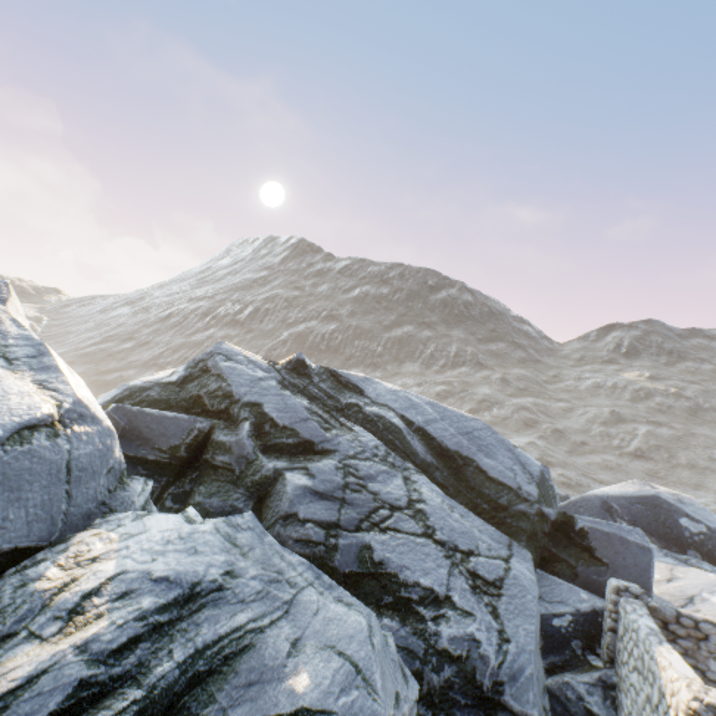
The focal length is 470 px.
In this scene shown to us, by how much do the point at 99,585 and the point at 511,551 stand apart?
907 centimetres

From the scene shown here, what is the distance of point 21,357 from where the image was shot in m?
9.33

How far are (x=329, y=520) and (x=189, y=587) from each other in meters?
4.29

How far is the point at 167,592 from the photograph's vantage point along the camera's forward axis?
626 cm

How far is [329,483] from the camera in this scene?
11.5m

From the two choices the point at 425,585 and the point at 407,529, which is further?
the point at 407,529

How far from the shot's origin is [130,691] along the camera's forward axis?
5121mm

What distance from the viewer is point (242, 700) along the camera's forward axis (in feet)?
18.1

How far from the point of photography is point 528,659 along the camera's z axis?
903cm

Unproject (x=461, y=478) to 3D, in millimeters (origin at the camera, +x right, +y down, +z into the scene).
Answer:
(3107, 3590, 14834)

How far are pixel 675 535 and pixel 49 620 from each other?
21811 mm

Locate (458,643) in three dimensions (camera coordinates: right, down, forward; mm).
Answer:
(1781, 5083, 9030)

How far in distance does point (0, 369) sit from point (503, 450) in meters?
14.3

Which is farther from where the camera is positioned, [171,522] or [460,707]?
[460,707]

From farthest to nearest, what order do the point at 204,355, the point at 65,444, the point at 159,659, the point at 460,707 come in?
the point at 204,355
the point at 460,707
the point at 65,444
the point at 159,659

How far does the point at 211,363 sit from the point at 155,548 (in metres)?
8.14

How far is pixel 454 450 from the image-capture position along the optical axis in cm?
1516

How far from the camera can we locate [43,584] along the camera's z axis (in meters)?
6.09

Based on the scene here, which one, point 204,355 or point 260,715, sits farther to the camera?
point 204,355

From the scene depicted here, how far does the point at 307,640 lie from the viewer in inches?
257

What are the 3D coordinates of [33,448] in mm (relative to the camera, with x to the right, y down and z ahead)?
(-4929, 1358, 7037)

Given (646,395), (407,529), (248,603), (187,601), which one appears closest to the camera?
(187,601)

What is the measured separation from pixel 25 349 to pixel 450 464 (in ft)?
38.4
